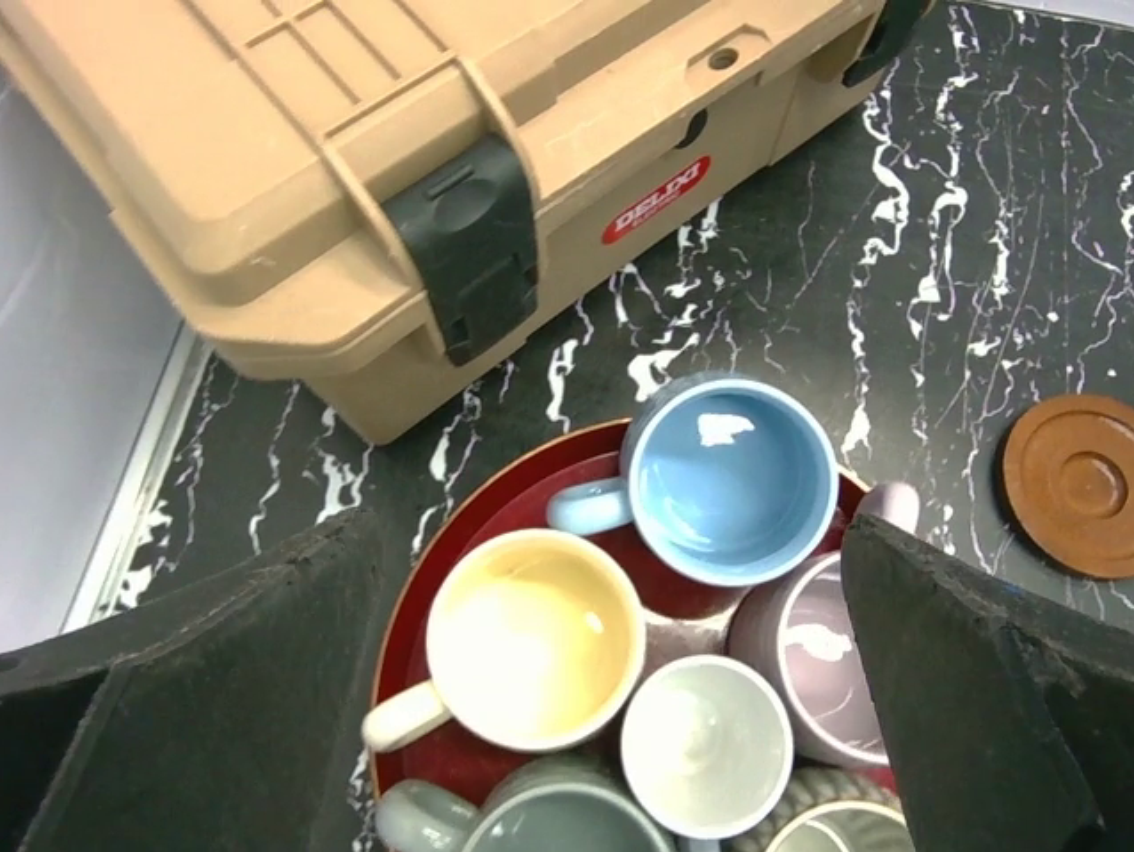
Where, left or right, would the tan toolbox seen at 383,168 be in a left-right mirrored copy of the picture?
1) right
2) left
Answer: 1
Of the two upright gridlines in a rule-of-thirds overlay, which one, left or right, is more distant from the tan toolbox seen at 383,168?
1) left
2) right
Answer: 2
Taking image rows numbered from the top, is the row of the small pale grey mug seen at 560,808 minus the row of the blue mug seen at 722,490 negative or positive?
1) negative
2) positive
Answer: 2
